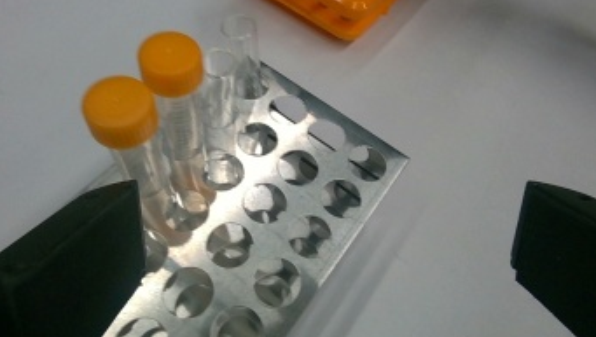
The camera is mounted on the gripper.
(1) Say the depth of the spot at (x=4, y=18). Reply in plain English.
Solution: Roughly 282 mm from the viewpoint.
(2) What's the camera depth reading for the spot at (x=90, y=112)? Reply in plain English.
Solution: 111 mm, roughly.
(3) How far off is the spot at (x=247, y=219) from whoever took this picture? Reply in plain English.
Solution: Depth: 156 mm.
